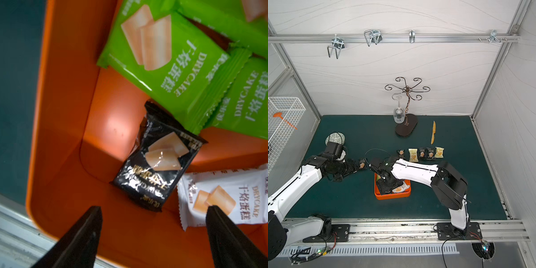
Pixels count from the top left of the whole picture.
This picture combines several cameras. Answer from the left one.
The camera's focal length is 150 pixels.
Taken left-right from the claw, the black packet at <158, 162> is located 0.8 cm to the right.
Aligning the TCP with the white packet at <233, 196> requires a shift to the right.
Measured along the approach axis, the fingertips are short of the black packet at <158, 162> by 2.8 cm.
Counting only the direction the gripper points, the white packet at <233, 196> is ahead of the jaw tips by 2.3 cm.
